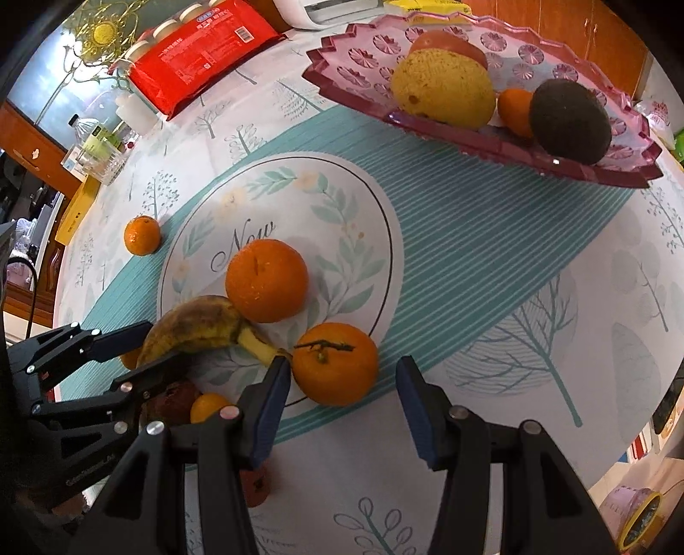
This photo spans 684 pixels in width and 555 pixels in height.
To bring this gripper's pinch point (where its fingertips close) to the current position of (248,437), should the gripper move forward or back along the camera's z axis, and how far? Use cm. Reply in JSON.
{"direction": "back", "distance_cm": 6.2}

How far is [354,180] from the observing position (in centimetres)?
17.0

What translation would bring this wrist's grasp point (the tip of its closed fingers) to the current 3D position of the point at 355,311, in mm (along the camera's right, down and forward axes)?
(6, -27, 14)

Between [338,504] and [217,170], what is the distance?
0.293m

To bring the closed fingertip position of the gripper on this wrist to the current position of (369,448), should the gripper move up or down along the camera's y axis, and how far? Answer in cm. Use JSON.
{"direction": "down", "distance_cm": 4.5}

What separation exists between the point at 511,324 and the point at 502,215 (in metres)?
0.068

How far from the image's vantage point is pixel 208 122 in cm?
27.1

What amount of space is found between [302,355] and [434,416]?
61 mm

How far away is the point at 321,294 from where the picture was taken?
15.1 centimetres

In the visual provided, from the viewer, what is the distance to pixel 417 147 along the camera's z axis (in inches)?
6.54

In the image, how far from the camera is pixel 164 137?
31.5 cm

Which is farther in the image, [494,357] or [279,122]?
[279,122]

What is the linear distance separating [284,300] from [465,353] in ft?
0.316

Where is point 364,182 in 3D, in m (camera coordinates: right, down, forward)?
(0.015, -0.077, 0.167)

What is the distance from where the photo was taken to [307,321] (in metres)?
0.148

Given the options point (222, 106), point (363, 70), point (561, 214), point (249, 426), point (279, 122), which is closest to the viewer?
point (249, 426)

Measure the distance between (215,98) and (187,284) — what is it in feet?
1.133

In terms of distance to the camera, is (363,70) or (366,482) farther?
(363,70)

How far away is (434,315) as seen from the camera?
13.2 cm

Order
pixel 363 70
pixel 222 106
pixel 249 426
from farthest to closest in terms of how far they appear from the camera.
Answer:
pixel 222 106, pixel 363 70, pixel 249 426

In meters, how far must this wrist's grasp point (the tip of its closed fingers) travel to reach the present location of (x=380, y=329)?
0.027

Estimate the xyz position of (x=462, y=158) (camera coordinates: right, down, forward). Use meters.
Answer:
(0.085, -0.097, 0.154)

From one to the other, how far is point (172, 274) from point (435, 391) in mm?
218

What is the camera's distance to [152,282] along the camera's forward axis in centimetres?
20.0

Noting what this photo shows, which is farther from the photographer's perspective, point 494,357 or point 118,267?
point 118,267

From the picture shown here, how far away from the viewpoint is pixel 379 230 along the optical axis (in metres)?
0.154

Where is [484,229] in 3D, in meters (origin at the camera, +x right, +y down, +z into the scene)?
(0.085, -0.039, 0.137)
